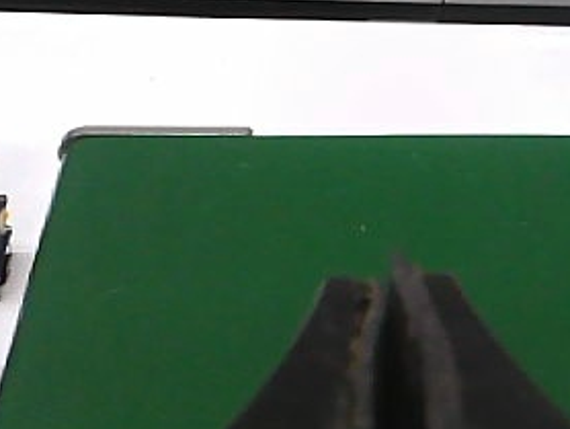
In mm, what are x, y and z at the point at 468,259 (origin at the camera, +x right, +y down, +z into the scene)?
(70, 17, 383)

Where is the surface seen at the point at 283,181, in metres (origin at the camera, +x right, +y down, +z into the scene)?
(0.000, -0.013, 0.415)

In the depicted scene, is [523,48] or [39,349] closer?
[39,349]

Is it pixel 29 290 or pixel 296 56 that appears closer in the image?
pixel 29 290

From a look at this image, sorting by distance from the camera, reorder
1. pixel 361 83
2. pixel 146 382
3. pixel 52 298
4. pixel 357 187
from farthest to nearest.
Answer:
pixel 361 83
pixel 357 187
pixel 52 298
pixel 146 382

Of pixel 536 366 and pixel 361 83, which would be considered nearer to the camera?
pixel 536 366

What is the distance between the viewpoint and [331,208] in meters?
0.403

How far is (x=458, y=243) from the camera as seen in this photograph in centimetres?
38.9

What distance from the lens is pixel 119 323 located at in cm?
36.5

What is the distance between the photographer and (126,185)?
413 mm

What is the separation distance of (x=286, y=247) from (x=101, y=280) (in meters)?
0.068

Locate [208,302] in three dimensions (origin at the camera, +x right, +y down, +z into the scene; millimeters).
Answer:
(-27, 31, 371)

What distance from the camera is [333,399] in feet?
0.292

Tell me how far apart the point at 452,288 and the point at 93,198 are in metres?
0.308

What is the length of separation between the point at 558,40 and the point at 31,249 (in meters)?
0.331

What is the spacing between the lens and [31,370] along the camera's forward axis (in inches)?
13.87

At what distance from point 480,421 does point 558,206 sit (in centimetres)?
33.3

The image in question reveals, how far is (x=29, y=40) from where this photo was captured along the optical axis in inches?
23.58

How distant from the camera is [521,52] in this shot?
591 mm

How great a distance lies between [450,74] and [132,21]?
0.195 meters

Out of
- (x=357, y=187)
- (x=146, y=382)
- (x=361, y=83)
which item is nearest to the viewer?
(x=146, y=382)

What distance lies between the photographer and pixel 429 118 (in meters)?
0.550
